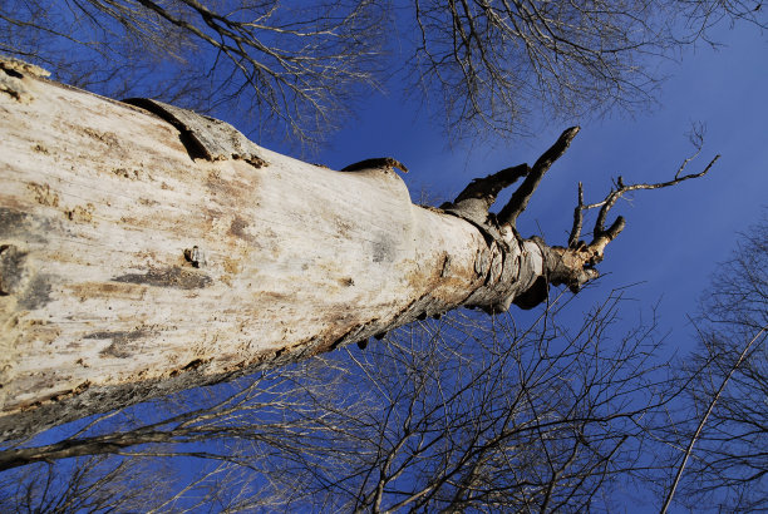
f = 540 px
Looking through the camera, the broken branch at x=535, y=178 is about 2.64 m away.
